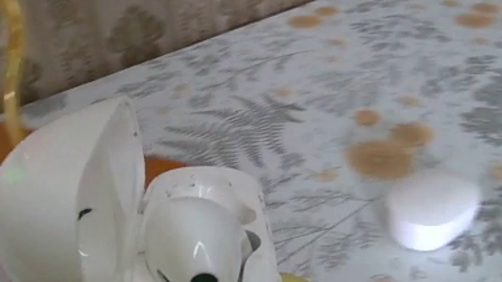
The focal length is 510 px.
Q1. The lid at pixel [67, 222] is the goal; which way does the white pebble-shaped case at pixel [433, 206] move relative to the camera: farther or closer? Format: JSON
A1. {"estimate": "closer"}

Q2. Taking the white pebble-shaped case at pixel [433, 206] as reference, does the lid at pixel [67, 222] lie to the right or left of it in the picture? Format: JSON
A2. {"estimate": "left"}

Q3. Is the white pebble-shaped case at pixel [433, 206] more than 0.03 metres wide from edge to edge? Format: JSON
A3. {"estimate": true}

